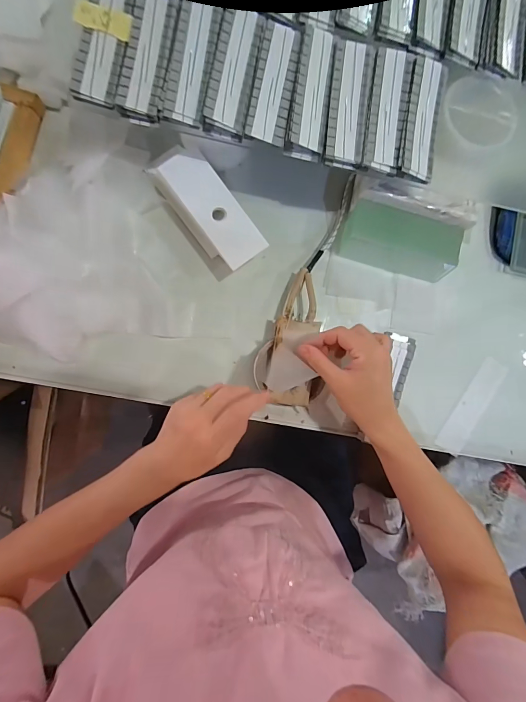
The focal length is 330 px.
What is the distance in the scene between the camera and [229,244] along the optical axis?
1.265 ft

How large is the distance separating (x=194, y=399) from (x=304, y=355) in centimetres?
12.7

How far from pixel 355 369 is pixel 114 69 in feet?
1.28

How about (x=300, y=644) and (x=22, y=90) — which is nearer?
(x=300, y=644)

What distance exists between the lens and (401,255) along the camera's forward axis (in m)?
0.43

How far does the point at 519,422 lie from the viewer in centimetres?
46.5

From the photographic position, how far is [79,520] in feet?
1.06

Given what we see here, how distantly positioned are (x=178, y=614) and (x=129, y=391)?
0.809 feet

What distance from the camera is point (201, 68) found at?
34.4cm

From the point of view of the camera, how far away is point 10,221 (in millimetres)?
363

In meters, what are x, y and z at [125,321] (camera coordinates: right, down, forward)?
(-0.168, -0.035, 0.404)

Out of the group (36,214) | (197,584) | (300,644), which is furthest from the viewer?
(36,214)

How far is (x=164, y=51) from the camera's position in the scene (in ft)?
1.12

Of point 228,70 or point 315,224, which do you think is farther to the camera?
point 315,224

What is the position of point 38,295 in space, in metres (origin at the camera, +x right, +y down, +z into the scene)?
(-0.253, -0.063, 0.375)

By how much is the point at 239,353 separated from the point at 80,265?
21.1 cm

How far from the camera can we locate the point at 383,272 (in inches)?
17.56

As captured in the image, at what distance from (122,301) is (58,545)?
10.17 inches

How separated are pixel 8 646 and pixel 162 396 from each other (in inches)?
9.48

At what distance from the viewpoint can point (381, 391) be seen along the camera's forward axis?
333 mm

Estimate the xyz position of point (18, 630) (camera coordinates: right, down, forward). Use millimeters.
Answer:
(-170, 194, 231)

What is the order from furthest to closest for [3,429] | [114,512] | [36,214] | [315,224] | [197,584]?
[3,429], [315,224], [36,214], [114,512], [197,584]
